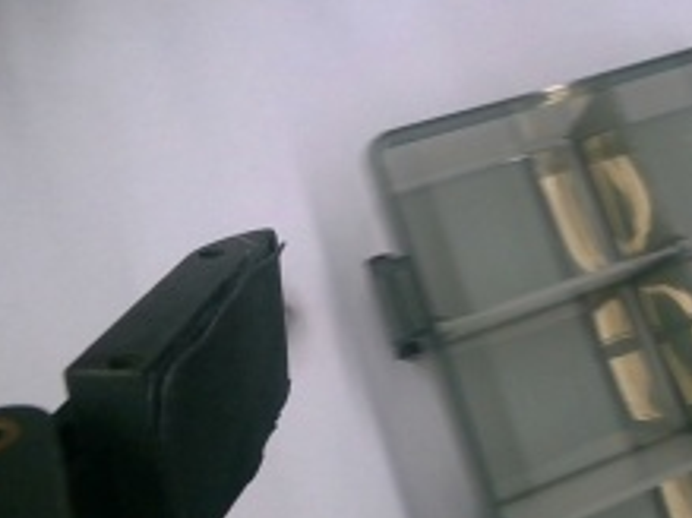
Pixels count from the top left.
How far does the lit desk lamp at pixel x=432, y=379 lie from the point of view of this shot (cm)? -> Not in frame
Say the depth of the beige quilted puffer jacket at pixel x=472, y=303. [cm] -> Not found
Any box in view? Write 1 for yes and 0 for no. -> 1
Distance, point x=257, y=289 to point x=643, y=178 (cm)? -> 16.1 centimeters
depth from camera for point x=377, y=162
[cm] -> 17.1 centimeters
